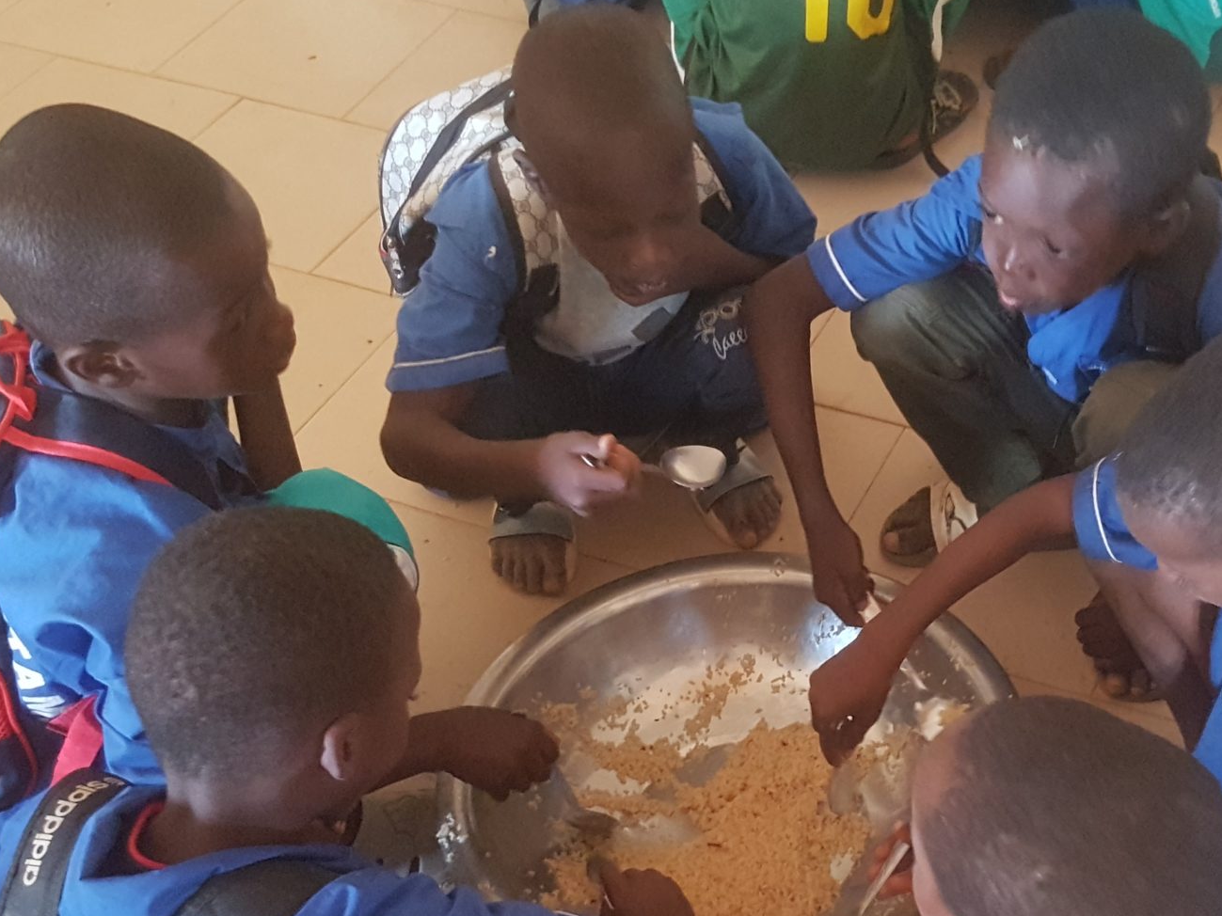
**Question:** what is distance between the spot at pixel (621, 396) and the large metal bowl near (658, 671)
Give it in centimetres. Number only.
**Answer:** 33

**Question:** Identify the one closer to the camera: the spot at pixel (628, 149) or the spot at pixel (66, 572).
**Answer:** spot at pixel (66, 572)

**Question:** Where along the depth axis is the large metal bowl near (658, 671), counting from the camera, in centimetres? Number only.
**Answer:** 164

